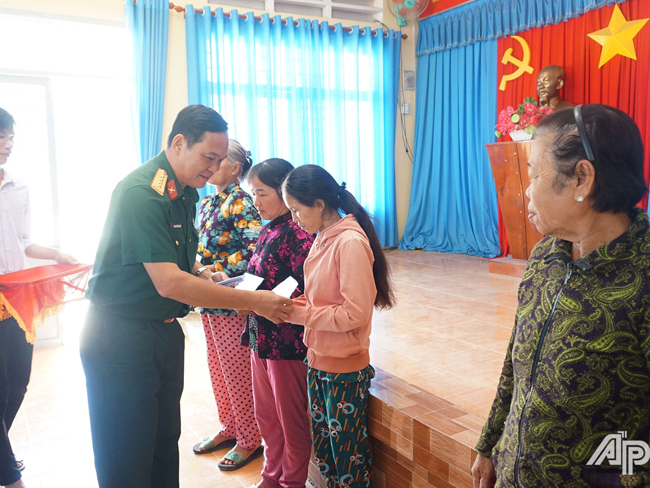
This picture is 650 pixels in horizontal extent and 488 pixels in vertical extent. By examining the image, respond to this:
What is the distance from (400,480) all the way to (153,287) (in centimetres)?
111

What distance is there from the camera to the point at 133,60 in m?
4.89

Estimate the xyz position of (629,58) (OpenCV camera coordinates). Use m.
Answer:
(2.52, -1.53, 4.45)

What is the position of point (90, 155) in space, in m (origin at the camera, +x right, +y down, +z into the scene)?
(-2.04, -0.77, 4.85)

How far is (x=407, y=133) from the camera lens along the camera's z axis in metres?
6.71

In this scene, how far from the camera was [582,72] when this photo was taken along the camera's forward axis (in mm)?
4839

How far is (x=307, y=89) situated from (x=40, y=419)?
4138 mm

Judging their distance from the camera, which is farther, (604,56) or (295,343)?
(604,56)

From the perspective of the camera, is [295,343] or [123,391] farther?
[295,343]

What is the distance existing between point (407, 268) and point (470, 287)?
103cm

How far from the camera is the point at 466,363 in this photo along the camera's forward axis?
8.30ft

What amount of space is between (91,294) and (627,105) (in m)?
4.55

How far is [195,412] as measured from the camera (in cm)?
297

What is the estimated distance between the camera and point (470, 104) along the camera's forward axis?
599 centimetres

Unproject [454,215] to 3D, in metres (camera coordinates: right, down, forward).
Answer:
(1.51, -0.33, 6.31)

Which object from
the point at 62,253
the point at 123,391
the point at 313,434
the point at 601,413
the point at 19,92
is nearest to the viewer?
the point at 601,413

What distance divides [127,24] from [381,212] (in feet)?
10.8

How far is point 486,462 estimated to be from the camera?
109 centimetres

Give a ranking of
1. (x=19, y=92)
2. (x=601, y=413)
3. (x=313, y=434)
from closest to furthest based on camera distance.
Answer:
1. (x=601, y=413)
2. (x=313, y=434)
3. (x=19, y=92)

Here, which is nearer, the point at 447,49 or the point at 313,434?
the point at 313,434

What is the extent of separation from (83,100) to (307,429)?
3.96 m

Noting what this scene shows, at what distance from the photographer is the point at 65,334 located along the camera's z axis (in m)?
4.35

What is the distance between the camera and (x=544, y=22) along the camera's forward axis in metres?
5.12
